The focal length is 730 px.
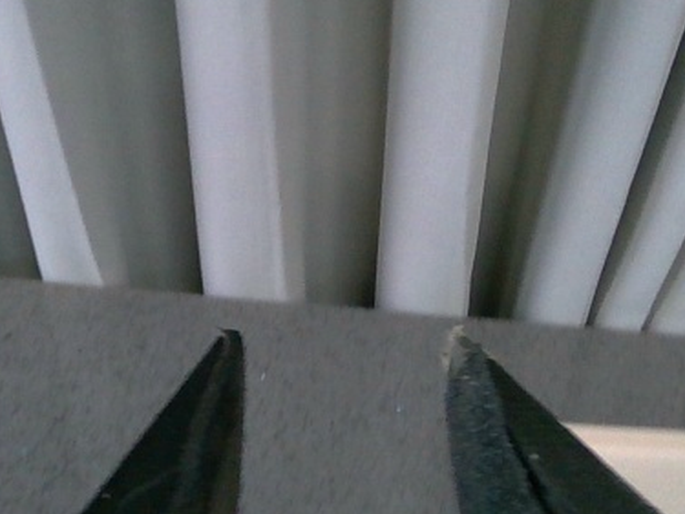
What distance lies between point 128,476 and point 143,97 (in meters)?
0.441

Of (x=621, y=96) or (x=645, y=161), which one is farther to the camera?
(x=645, y=161)

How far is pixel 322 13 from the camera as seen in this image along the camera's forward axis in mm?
430

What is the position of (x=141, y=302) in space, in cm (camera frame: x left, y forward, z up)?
(15.1, 54.1, -3.4)

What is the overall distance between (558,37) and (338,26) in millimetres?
130

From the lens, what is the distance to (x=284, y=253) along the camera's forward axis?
1.693 feet

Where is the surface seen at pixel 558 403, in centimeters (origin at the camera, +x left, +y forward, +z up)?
(-13.6, 48.5, -9.2)

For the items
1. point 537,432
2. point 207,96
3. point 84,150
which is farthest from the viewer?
point 84,150

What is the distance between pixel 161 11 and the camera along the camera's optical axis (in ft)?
1.454

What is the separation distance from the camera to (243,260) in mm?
526

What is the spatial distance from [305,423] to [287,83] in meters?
0.208

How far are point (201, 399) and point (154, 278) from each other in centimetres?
51.2

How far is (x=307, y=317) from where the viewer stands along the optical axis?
1.771 ft

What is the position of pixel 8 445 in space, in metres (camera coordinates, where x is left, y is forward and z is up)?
(0.199, 0.425, -0.112)

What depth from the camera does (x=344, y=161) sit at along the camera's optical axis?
0.504 metres

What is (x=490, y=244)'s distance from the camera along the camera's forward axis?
1.778ft

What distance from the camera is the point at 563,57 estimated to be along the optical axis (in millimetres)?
440

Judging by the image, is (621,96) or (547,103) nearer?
(621,96)

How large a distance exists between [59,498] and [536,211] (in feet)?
1.140

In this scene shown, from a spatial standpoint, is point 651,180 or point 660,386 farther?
point 660,386

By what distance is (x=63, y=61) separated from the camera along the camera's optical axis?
1.391ft

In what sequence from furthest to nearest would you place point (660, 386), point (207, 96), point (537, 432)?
point (660, 386) > point (207, 96) > point (537, 432)

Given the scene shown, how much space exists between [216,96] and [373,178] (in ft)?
0.439
